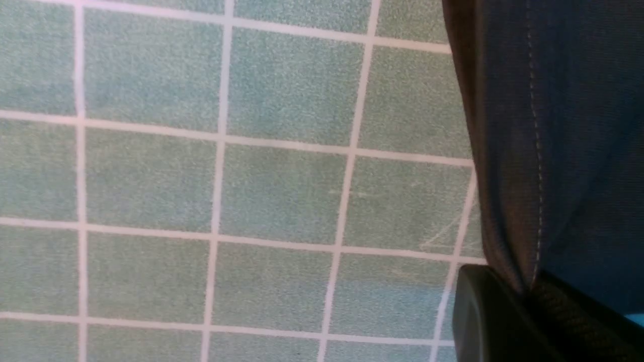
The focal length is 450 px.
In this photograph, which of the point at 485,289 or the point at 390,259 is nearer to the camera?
the point at 485,289

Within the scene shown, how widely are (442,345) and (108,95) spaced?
16.6 centimetres

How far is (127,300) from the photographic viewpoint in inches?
7.11

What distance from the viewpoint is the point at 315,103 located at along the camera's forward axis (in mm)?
163

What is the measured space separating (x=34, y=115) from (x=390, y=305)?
15.1 centimetres

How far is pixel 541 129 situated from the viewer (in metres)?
0.159

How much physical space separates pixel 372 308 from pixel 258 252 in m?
0.054

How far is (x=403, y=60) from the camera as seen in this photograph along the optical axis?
0.161 meters

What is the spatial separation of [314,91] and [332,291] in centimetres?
8.1

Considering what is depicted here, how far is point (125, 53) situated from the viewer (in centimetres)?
15.3

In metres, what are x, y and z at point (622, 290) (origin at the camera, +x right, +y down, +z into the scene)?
(0.119, 0.041, 0.181)

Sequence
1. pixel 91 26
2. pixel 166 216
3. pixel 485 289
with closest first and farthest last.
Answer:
pixel 485 289 → pixel 91 26 → pixel 166 216

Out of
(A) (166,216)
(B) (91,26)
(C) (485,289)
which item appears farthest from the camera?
(A) (166,216)

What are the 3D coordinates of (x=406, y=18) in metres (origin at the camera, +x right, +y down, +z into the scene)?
(0.029, -0.058, 0.157)

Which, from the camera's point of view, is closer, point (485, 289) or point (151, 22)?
point (485, 289)

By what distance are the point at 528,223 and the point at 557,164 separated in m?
0.024

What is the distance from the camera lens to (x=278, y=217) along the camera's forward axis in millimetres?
175

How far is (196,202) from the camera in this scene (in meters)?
0.171

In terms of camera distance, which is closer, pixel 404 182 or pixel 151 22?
pixel 151 22

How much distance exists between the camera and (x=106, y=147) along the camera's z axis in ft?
0.532

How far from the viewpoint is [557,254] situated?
6.80 inches

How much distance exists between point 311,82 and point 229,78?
0.029 m

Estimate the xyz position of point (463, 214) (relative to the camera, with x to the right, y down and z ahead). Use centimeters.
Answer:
(5.6, 1.1, 18.0)
